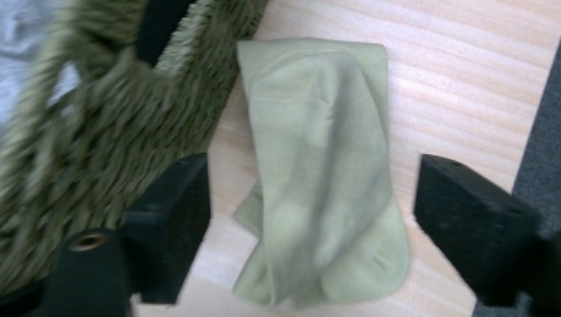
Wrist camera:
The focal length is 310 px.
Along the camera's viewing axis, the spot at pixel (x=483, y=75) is 17.4 centimetres out.
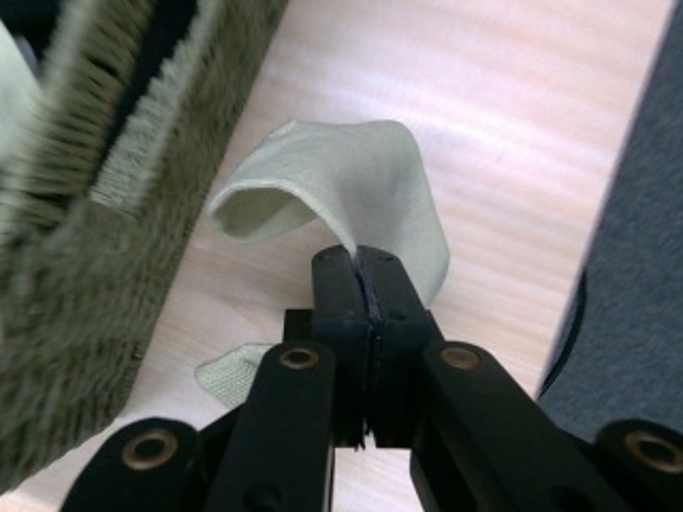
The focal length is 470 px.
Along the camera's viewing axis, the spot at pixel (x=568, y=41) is 21.4 centimetres out.
